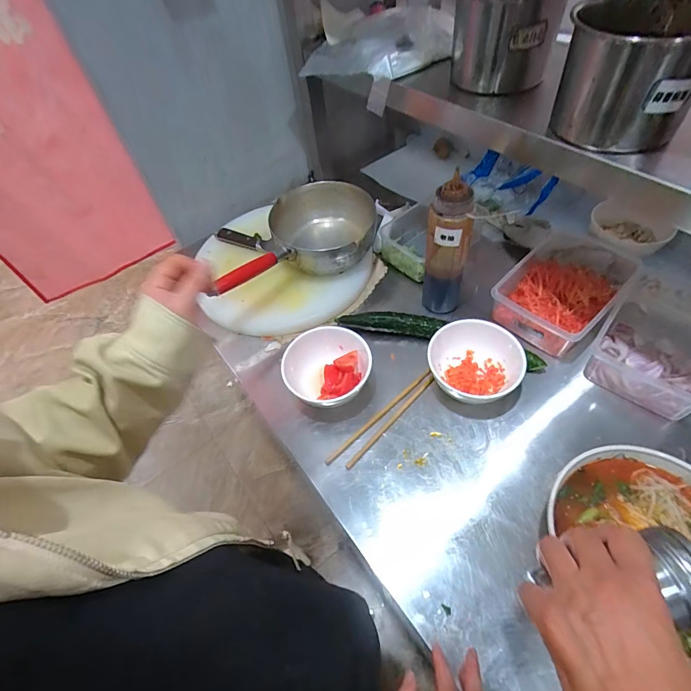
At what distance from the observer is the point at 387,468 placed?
0.559 metres

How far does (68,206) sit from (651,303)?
1254 millimetres

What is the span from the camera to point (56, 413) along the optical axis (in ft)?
1.157

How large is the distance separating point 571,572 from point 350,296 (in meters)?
0.556

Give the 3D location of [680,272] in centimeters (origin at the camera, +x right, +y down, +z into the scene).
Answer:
(61.6, -13.4, 72.0)

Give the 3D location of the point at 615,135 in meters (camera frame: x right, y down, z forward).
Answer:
(0.318, -0.248, 0.460)

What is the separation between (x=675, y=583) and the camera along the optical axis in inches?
11.33

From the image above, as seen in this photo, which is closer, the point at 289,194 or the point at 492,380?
the point at 492,380

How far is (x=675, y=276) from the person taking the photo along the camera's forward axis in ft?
2.353

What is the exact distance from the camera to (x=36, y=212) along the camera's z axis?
0.889 meters

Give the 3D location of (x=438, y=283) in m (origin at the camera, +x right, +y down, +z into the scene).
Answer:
(0.170, -0.114, 0.718)

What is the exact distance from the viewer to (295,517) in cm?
131.9

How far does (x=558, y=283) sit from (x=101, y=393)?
694mm

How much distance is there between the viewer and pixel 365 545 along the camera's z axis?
507mm

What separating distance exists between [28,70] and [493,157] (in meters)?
0.949

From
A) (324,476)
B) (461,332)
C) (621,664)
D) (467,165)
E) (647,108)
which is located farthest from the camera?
(467,165)

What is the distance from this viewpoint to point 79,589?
0.185 meters

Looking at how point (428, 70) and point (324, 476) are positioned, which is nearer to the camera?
point (324, 476)

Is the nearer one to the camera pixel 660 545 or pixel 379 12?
pixel 660 545

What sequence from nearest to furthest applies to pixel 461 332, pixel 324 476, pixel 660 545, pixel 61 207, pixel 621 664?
1. pixel 621 664
2. pixel 660 545
3. pixel 324 476
4. pixel 461 332
5. pixel 61 207

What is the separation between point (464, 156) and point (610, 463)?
0.861 meters

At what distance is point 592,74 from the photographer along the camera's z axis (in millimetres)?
427

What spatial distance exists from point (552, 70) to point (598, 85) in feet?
0.556
